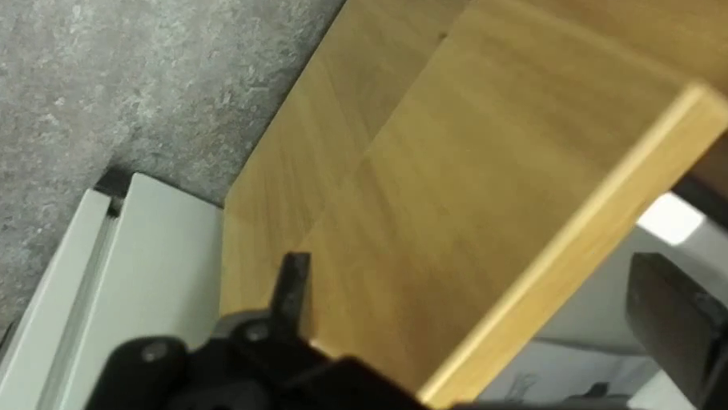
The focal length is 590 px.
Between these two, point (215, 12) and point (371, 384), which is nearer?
point (371, 384)

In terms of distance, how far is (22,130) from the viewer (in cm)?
94.9

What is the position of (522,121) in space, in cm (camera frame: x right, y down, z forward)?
(5.6, -3.0, 20.9)

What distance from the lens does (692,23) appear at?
26.0 cm

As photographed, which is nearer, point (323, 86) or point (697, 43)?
point (697, 43)

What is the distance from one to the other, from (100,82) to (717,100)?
3.100 ft

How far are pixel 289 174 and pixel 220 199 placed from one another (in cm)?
41.9

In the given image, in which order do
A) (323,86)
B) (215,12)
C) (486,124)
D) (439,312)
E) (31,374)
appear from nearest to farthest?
1. (439,312)
2. (486,124)
3. (31,374)
4. (323,86)
5. (215,12)

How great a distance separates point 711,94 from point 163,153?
959mm

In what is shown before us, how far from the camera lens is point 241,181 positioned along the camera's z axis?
889 millimetres

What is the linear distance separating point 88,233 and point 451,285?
74.5 centimetres

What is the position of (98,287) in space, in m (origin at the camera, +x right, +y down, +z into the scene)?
(-0.333, 0.104, 0.731)

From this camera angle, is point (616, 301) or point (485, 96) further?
point (616, 301)

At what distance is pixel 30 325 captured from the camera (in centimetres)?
63.9

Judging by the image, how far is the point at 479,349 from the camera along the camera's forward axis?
18.6 centimetres

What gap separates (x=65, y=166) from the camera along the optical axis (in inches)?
38.97

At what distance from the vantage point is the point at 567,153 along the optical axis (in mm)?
182

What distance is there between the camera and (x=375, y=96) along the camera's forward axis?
55.8 centimetres

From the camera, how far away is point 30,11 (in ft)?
2.832

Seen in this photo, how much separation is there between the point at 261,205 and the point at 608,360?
468 millimetres

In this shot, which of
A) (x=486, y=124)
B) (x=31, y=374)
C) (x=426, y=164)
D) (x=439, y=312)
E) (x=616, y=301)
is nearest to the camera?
(x=439, y=312)

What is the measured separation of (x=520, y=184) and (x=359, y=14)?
1.963ft

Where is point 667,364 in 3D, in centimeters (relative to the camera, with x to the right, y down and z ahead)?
(7.1, 3.8, 14.0)
